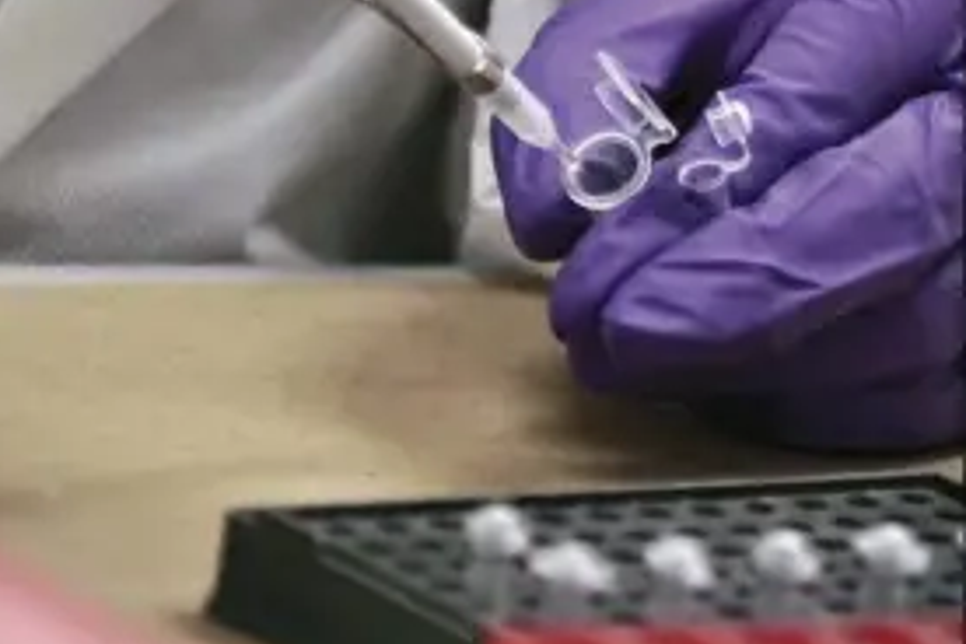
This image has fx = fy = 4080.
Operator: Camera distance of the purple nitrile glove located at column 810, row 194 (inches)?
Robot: 28.1 inches
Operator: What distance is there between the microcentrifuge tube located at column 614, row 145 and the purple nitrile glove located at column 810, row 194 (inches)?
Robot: 1.6 inches
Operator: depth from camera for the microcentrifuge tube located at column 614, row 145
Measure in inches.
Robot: 27.4 inches
